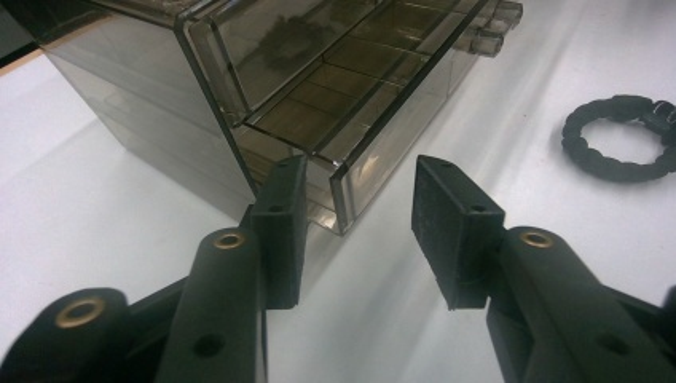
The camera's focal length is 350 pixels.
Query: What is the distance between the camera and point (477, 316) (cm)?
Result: Looks like 13.0 cm.
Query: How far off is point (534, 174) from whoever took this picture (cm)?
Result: That's 16.8 cm.
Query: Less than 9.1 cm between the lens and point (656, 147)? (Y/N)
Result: N
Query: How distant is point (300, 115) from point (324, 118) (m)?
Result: roughly 0.015 m
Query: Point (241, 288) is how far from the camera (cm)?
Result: Maybe 6.2 cm.
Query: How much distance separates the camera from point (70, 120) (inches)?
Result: 9.3 in or so.
